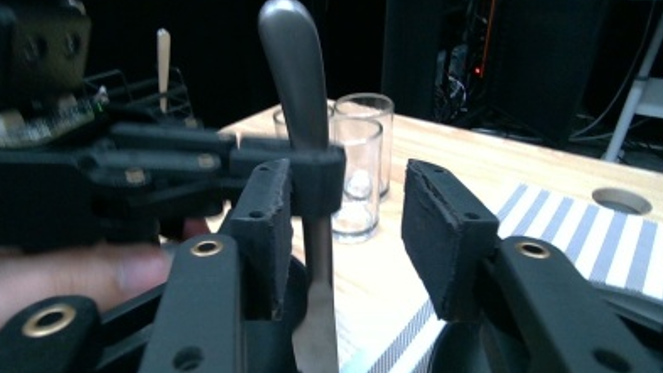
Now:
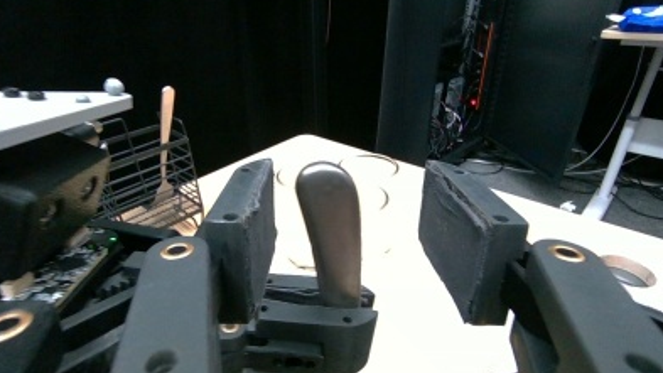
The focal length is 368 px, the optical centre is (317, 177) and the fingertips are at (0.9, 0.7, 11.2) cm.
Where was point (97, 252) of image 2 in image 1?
[83, 112]
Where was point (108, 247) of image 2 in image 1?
[94, 112]
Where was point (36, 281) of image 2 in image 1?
[26, 124]
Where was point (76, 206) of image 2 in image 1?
[61, 61]
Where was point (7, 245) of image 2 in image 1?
out of view
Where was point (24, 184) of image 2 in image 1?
[6, 1]
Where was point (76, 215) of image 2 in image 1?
[62, 73]
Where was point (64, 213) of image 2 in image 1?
[49, 61]
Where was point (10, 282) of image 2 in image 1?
[1, 117]
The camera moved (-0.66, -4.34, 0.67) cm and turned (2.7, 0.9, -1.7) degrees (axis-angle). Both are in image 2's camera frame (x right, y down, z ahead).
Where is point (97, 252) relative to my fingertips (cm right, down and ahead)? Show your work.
Match in image 1: (83, 112)
Lens distortion: small
Without the rotation = (83, 112) rotated by (-2.7, -0.9, 1.7) degrees = (78, 122)
Shift in y = 122 - 252 = -130 px
Pixels from centre = 122 - 177 = -55 px
Depth = (focal length × move down - pixels from centre × move ahead) / shift = (368 × (-4.34) - (-55) × 0.67) / (-130) = (-1597.12 - (-36.85)) / (-130) = -1560.27 / (-130) = 12.0 cm
Right of the camera = (x - centre x) × depth / focal length = (97 - 317) × 12.0 / 368 = -7.2 cm
Down from the camera = (y - centre y) × depth / focal length = (252 - 177) × 12.0 / 368 = 2.4 cm
Offset = (right, down, depth) - fingertips = (-7.2, 2.4, 12.0) - (0.9, 0.7, 11.2) = (-8.1, 1.7, 0.8) cm
Would the fingertips close on that exact spot? no
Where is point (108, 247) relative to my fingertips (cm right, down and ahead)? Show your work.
Match in image 1: (94, 112)
Lens distortion: small
Without the rotation = (94, 112) rotated by (-2.7, -0.9, 1.7) degrees = (90, 123)
Shift in y = 123 - 247 = -124 px
Pixels from centre = 123 - 177 = -54 px
Depth = (focal length × move down - pixels from centre × move ahead) / shift = (368 × (-4.34) - (-54) × 0.67) / (-124) = (-1597.12 - (-36.18)) / (-124) = -1560.94 / (-124) = 12.6 cm
Right of the camera = (x - centre x) × depth / focal length = (108 - 317) × 12.6 / 368 = -7.2 cm
Down from the camera = (y - centre y) × depth / focal length = (247 - 177) × 12.6 / 368 = 2.4 cm
Offset = (right, down, depth) - fingertips = (-7.2, 2.4, 12.6) - (0.9, 0.7, 11.2) = (-8.1, 1.7, 1.4) cm
Would the fingertips close on that exact spot? no
